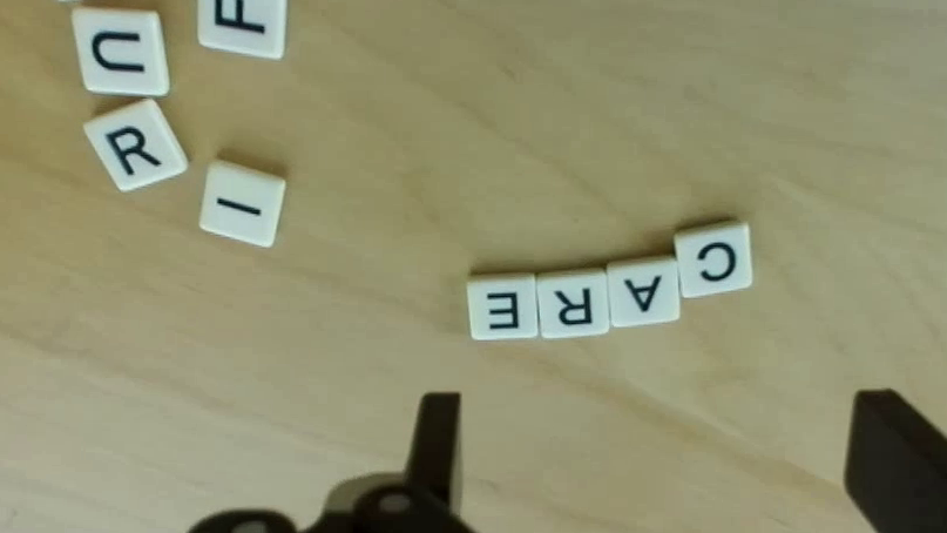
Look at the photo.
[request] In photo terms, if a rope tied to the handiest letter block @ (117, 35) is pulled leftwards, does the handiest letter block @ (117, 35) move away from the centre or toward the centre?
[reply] Away from the centre.
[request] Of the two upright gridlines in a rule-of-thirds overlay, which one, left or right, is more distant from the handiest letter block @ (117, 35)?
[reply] Right.
